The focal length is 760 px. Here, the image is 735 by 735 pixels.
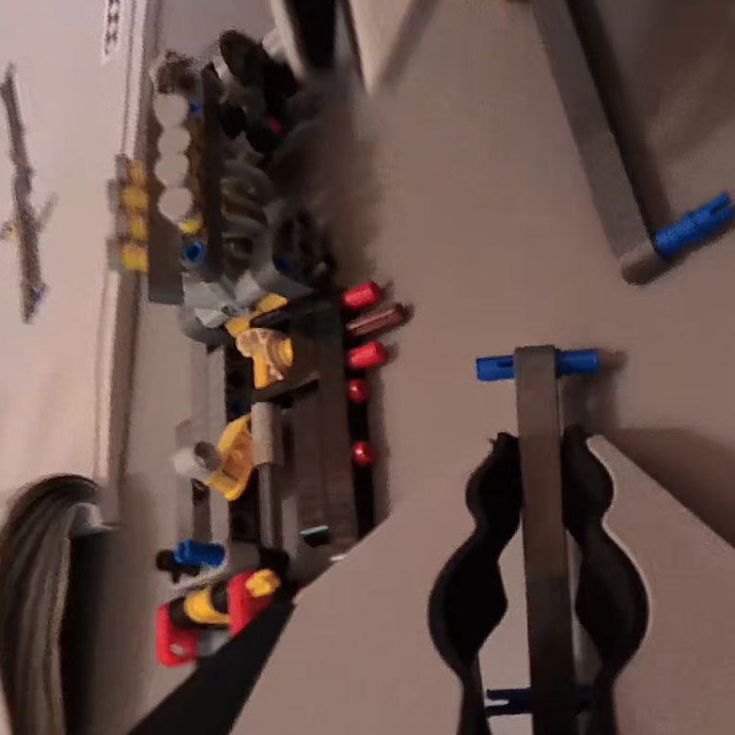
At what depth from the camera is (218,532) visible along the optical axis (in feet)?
0.659

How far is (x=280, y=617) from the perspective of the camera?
9.4 cm

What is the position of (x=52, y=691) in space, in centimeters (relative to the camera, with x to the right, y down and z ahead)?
(-8.5, 9.2, 22.0)

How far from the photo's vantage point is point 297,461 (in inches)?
7.47

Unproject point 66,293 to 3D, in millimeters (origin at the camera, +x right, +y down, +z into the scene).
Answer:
(-97, -18, 302)

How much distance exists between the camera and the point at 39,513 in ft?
0.773

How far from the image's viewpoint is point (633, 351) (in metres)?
0.145

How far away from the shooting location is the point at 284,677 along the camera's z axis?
84 millimetres

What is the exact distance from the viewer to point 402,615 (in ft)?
0.297

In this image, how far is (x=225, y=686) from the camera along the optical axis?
0.084 meters

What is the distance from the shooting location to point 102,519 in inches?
9.70
